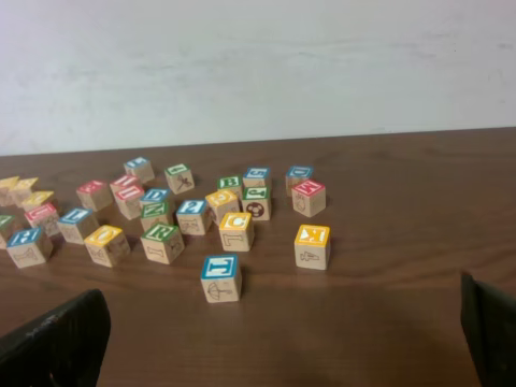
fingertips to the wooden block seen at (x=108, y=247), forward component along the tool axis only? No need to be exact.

Around 0.23 m

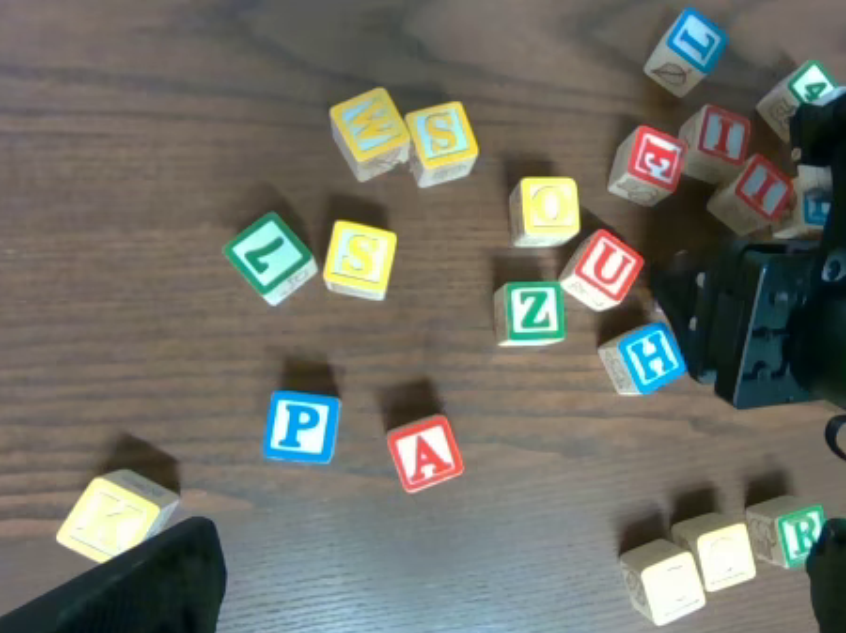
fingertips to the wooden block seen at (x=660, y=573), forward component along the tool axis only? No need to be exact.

Around 0.16 m

